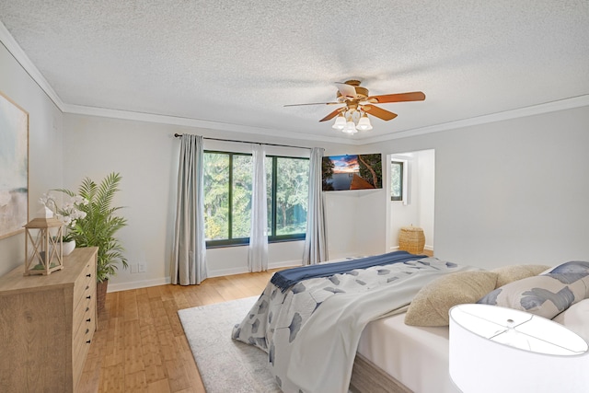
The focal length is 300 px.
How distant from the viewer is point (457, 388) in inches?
35.6

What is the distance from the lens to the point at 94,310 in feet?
9.42

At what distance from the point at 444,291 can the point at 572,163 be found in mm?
3033

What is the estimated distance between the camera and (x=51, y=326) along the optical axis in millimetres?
1829

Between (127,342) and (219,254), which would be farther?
(219,254)

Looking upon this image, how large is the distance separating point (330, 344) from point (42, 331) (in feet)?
5.68

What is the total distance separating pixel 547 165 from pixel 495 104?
3.10 ft

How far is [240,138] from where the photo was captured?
4.95 m

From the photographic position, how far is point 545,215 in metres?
3.63

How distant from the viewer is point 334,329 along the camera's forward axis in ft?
6.15

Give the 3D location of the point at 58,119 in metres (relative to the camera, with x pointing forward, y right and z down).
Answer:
(3.55, -2.76, -0.91)

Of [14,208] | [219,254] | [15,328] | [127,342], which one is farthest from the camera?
[219,254]

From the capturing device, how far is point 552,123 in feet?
11.7

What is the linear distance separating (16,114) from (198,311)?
243 cm

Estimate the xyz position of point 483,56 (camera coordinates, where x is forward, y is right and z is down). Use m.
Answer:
(2.33, 1.45, -1.07)

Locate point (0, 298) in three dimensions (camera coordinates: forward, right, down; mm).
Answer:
(1732, -1679, 583)

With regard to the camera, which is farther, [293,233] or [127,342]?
[293,233]

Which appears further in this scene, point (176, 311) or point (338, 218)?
point (338, 218)

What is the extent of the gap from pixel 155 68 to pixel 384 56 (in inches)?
75.0

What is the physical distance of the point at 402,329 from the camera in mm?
1684

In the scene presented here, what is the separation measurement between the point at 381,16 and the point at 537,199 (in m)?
3.28

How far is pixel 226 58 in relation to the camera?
2.39 m

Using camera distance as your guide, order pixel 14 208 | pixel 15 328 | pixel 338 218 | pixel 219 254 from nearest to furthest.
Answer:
pixel 15 328 → pixel 14 208 → pixel 219 254 → pixel 338 218
